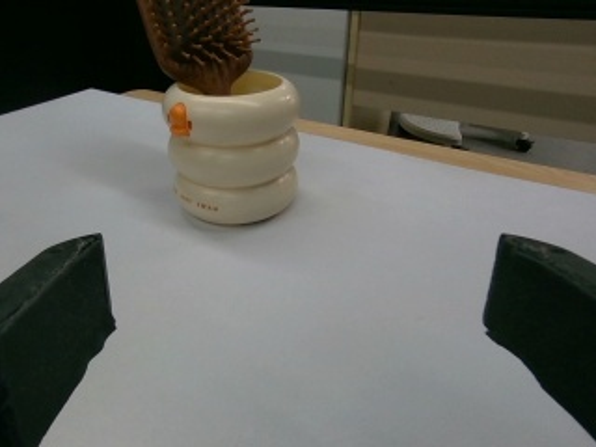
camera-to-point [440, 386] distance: 20.3 cm.
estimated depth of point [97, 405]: 18.3 cm.
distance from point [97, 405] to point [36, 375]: 14.5 cm.
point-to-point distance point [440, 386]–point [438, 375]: 0.6 cm.
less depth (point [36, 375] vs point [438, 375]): Point [36, 375].
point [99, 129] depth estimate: 48.6 cm.
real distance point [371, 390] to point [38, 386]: 16.6 cm.
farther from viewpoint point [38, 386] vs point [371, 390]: Point [371, 390].
